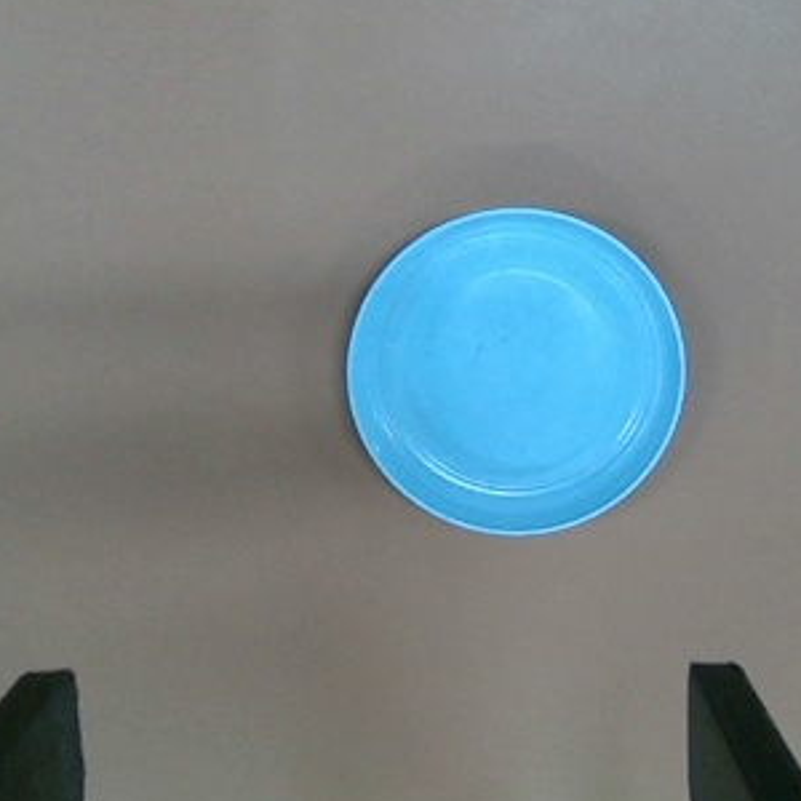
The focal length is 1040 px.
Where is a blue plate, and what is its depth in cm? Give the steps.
Location: (516, 369)
Edges: (345, 372), (684, 372)
Apparent size = 684 - 345 = 339 px
Real size ≈ 19.7 cm
Depth = focal length * real size / apparent size = 1040 * 19.7 / 339 = 60.4 cm
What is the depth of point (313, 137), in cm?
60.4
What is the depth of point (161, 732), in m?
0.681
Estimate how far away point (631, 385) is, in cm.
61.3
